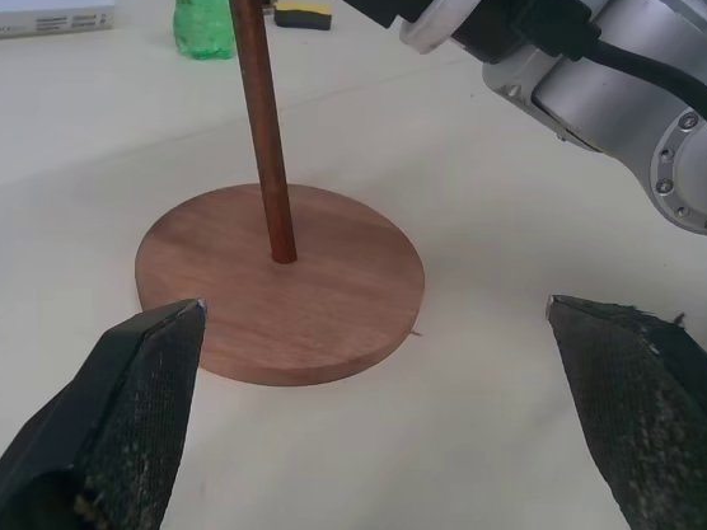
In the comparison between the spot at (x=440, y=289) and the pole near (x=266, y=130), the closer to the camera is the pole near (x=266, y=130).
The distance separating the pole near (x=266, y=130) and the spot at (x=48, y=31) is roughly 41.0 centimetres.
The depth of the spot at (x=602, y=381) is 8.4 centimetres.
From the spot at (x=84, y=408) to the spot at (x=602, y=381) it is 7.8 centimetres.
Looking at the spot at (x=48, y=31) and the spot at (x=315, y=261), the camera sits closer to the spot at (x=315, y=261).
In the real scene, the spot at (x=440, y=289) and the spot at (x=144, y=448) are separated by 21.5 centimetres, point to point.
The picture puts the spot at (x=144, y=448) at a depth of 6.9 centimetres.
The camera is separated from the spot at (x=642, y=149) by 18.9 centimetres.
